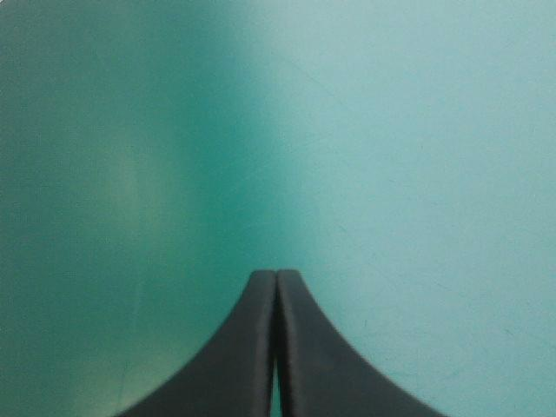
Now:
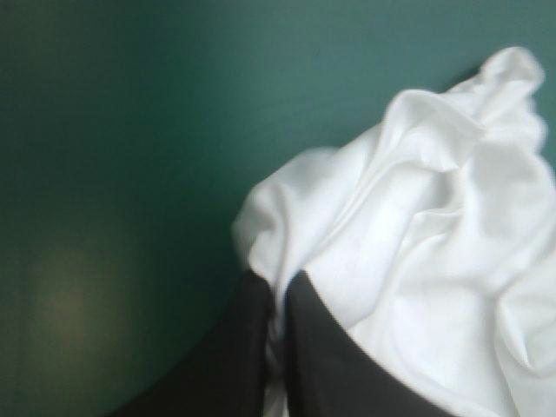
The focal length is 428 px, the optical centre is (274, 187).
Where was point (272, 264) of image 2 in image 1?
moved
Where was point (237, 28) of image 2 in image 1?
[265, 88]
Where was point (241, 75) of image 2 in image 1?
[269, 113]
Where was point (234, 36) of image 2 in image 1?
[263, 93]
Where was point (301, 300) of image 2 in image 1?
on the gripper
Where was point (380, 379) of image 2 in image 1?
on the gripper
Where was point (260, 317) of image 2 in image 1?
on the gripper
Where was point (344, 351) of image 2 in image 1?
on the gripper
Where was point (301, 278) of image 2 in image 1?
on the gripper
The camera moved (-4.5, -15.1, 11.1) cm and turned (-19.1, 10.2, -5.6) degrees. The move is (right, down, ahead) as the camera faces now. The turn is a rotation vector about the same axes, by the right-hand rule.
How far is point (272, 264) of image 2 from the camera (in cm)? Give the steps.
Match in image 1: it moved, so can't triangulate
Depth ≈ 11.5 cm
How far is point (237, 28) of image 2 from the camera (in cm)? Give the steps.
Match in image 1: (265, 88)
Lens distortion: small
Without the rotation = (265, 88) rotated by (19.1, -10.2, 5.6) degrees = (199, -90)
Parallax in y = -90 - 28 = -118 px
Pixels from centre = -90 - 187 = -277 px
Depth = (focal length × move down - pixels from centre × move ahead) / parallax = (428 × (-15.1) - (-277) × 11.1) / (-118) = (-6462.8 - (-3074.7)) / (-118) = -3388.1 / (-118) = 28.7 cm
